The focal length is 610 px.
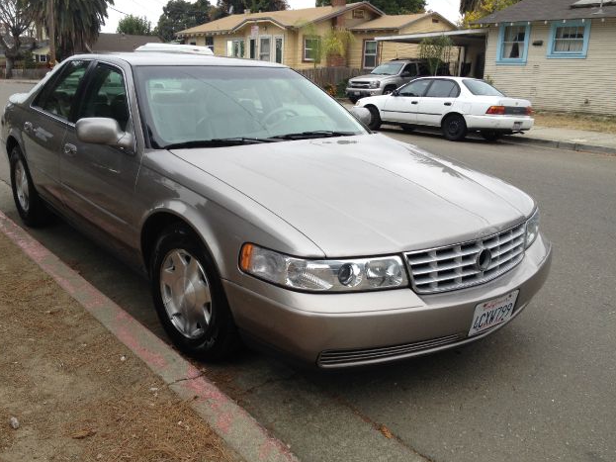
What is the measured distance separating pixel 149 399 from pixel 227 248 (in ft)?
2.54

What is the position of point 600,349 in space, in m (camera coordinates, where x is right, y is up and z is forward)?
(1.72, -0.70, 3.61)

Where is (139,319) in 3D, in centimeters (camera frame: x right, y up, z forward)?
(-108, -57, 395)

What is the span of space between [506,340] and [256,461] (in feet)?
6.17

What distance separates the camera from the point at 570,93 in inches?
836

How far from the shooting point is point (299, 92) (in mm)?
4483

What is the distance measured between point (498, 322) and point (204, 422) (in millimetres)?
1509

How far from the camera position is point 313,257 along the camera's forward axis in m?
2.59

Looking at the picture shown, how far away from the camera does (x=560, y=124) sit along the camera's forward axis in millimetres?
17807

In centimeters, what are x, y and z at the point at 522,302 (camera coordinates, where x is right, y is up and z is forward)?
(112, -37, 321)

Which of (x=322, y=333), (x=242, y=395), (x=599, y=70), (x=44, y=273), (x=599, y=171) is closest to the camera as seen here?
(x=322, y=333)

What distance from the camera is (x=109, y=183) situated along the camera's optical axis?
3806 millimetres

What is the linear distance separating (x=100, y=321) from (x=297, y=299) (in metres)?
1.54

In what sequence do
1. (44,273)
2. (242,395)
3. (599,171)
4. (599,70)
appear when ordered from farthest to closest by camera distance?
(599,70)
(599,171)
(44,273)
(242,395)

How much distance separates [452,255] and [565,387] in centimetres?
106

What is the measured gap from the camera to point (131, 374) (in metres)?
3.03

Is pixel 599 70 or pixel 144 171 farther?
pixel 599 70

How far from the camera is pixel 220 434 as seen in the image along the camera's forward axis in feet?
8.44

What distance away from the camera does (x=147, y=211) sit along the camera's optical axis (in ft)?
11.1

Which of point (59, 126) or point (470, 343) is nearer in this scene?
point (470, 343)

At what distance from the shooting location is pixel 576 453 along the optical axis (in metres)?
2.67

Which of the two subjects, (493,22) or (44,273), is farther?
(493,22)

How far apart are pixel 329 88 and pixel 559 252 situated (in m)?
22.7
